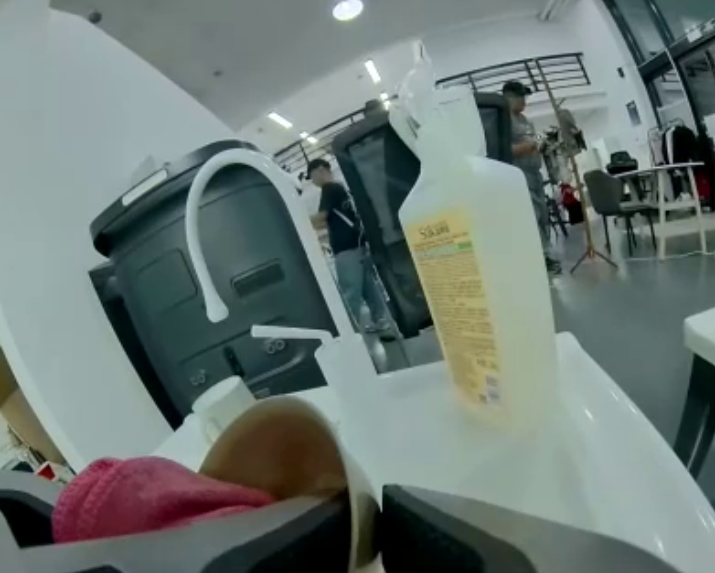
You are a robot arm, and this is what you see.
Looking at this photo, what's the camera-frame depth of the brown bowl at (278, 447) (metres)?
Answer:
It's 0.120 m away.
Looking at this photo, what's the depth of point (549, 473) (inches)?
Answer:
It's about 6.0 in away.
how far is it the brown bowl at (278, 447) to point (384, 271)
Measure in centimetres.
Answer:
76.2 cm or so.
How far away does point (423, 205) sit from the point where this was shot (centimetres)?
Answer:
Point (423, 205) sits about 21.5 cm away.
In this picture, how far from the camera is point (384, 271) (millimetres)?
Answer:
862 mm.
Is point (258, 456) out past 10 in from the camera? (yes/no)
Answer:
no
